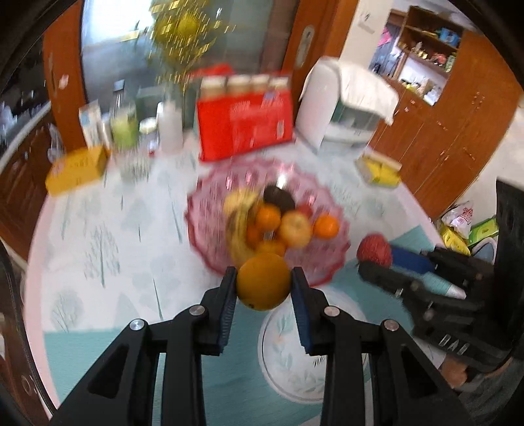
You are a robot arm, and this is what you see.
viewer distance to the apple at (x=294, y=229)	31.8 cm.
the white appliance at (x=341, y=108) or the dark avocado at (x=278, y=198) farther away	The white appliance.
estimated width of the apple at (x=294, y=229)	5.6 cm.
the yellow pack at (x=381, y=170) vs the pomegranate at (x=375, y=249) farther	The yellow pack.
